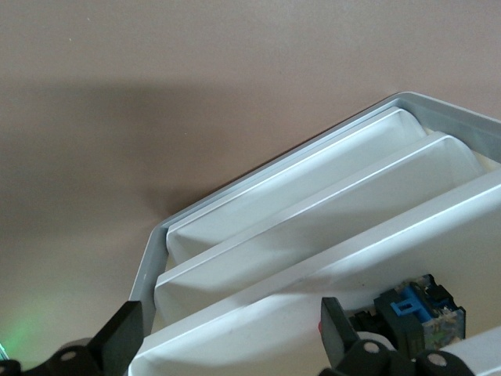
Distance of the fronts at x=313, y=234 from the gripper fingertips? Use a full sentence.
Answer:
The fronts at x=313, y=234 sits 10.0 cm from the gripper's fingertips.
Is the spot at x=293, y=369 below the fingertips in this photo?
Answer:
Yes.
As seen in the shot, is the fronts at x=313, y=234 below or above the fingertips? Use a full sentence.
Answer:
The fronts at x=313, y=234 appears above the fingertips in the shot.
